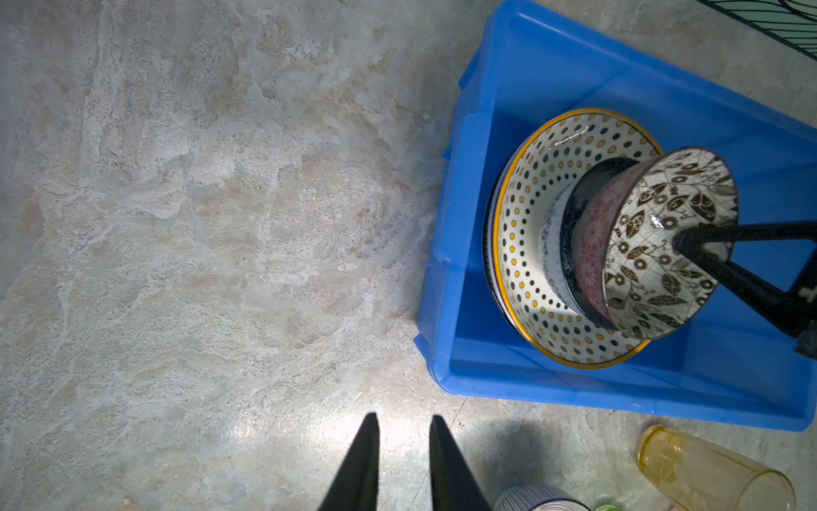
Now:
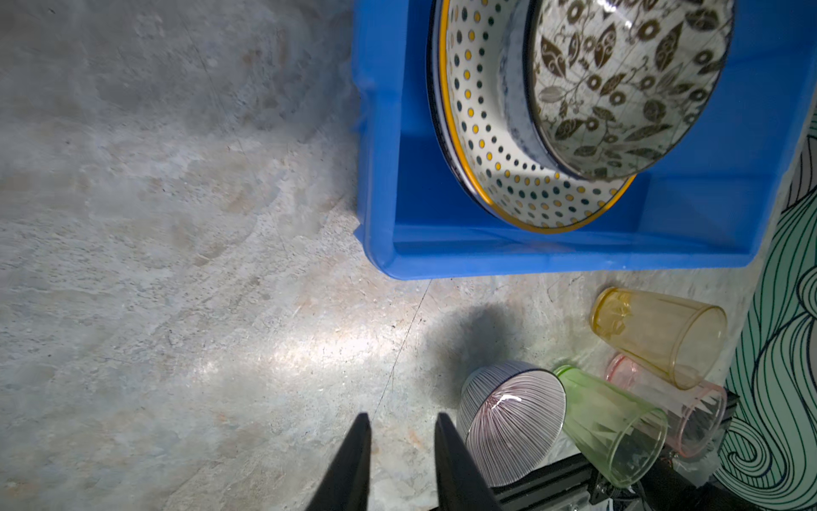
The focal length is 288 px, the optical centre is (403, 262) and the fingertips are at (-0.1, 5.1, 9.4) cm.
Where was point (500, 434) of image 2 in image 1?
out of view
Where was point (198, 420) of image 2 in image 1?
[264, 478]
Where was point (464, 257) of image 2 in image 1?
[505, 382]
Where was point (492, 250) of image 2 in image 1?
[530, 379]
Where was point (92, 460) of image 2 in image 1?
[182, 495]
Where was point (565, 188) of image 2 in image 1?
[596, 327]
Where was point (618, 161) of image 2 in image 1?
[646, 321]
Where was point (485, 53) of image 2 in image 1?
[527, 222]
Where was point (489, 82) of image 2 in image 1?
[531, 242]
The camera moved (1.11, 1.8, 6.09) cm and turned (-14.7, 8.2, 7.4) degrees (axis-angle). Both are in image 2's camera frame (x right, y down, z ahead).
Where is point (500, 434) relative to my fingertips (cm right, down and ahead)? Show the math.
Same point in image 1: out of view, so can't triangulate
Depth by eye ~ 29.9 cm
Right of the camera ~ 10.2 cm
Down from the camera ~ 16.7 cm
Offset = (right, down, depth) - fingertips = (10.2, 16.7, 29.9) - (-0.1, 5.1, 9.4) = (10.3, 11.6, 20.5) cm
Between the fingers? no
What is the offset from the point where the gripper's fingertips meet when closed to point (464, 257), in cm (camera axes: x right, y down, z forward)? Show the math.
Same point in image 1: (505, 382)
Lens distortion: small, but non-square pixels can throw off triangulation
Depth by eye ~ 14.6 cm
Right of the camera = (x - centre x) * depth / focal length = (464 - 403) * 14.6 / 288 = 3.1 cm
Down from the camera = (y - centre y) * depth / focal length = (257 - 262) * 14.6 / 288 = -0.3 cm
Offset = (right, down, depth) - fingertips = (3.1, -0.3, 14.6) - (-0.1, 5.1, 9.4) = (3.2, -5.4, 5.2) cm
Between the fingers? no
